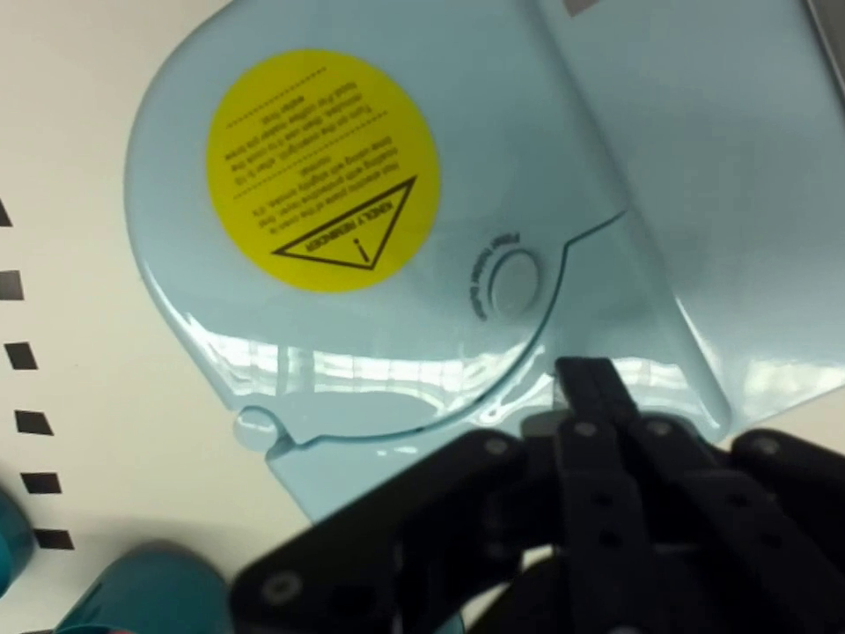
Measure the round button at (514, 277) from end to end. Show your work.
Physical size: about 2.0 cm
Edges: (509, 316), (519, 250)
Apparent size = sqrt((519 - 509)^2 + (316 - 250)^2) = 67 px
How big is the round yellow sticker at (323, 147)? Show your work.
Physical size: about 6.6 cm
Edges: (323, 50), (323, 291)
Apparent size = 291 - 50 = 241 px
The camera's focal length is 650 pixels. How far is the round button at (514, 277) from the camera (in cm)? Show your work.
Depth = focal length * physical size / apparent size = 650 * 2.0 / 67 = 19.4 cm
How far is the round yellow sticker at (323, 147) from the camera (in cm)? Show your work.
Depth = focal length * physical size / apparent size = 650 * 6.6 / 241 = 17.8 cm
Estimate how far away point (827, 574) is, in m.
0.08
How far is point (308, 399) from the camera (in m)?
0.20
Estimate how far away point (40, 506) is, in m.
0.48
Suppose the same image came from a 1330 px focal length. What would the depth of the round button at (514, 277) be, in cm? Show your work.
Depth = focal length * physical size / apparent size = 1330 * 2.0 / 67 = 39.7 cm
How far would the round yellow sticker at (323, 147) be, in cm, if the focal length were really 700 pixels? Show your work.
Depth = focal length * physical size / apparent size = 700 * 6.6 / 241 = 19.2 cm
